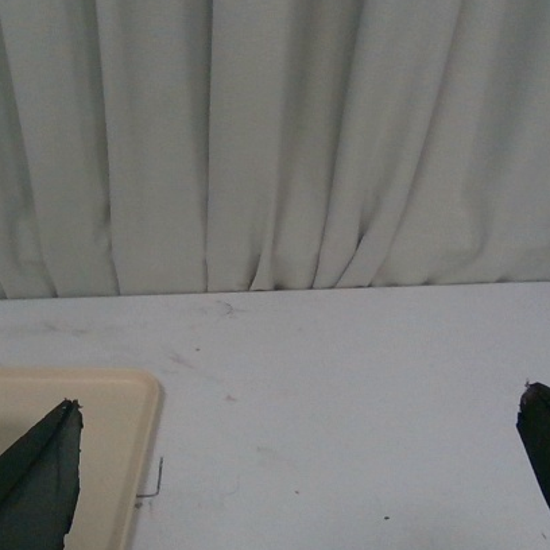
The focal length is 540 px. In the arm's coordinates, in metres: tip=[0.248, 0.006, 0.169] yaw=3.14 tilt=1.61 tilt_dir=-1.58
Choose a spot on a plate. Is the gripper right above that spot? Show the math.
Plate: pixel (120, 494)
Where the gripper would land: below the image
Error right in the image ≈ -0.095 m
Error up in the image ≈ 0.194 m
Image right, in the arm's axes = (cos(yaw), sin(yaw)) = (cos(3.14), sin(3.14)) = (-1.000, 0.002)
Image up, in the arm's axes = (-sin(yaw), cos(yaw)) = (-0.002, -1.000)
Move = error right * image right + error up * image up = -0.095 * (-1.000, 0.002) + 0.194 * (-0.002, -1.000) = (0.095, -0.194) m
New position = tip + move = (0.248, 0.006) + (0.095, -0.194) = (0.343, -0.188) m
Distance to move = sqrt(0.095^2 + (-0.194)^2) = 0.216 m
Lined up (within 0.02 m)? 0.216 >= 0.02, so no
